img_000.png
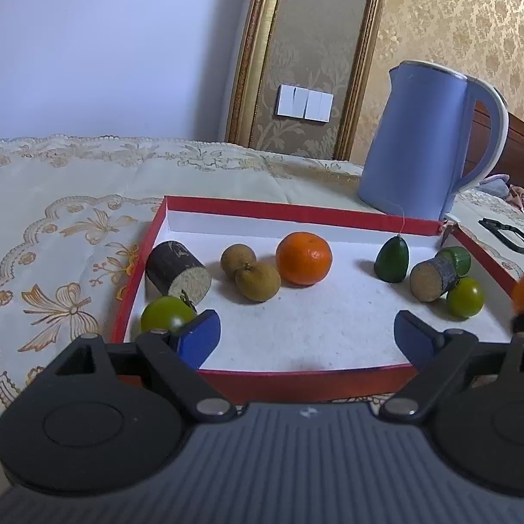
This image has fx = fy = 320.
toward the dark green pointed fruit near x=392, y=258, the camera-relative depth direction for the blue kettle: closer
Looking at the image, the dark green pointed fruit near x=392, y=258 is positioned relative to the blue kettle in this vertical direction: down.
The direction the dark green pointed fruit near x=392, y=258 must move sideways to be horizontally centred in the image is left.
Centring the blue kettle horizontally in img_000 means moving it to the left.
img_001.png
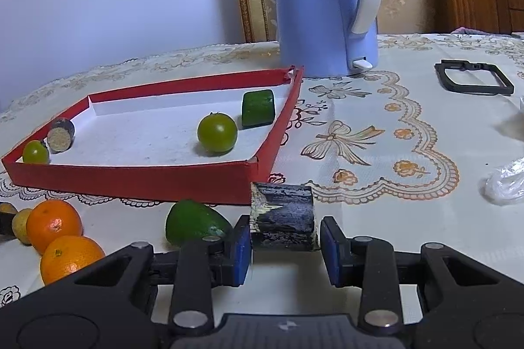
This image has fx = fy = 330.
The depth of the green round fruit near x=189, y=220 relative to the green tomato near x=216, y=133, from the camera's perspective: closer.
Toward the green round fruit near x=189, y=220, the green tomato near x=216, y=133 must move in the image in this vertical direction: down.
